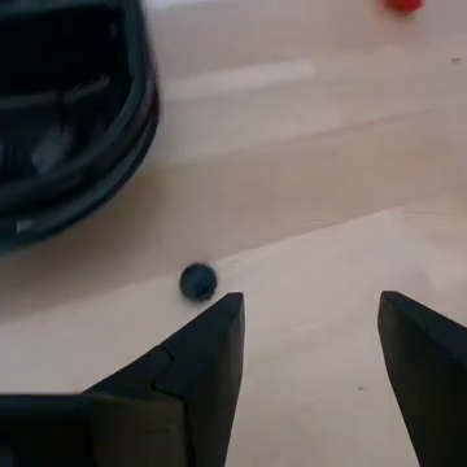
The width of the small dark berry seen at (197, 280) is 1.5cm.
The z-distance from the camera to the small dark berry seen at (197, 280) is 16.9cm.
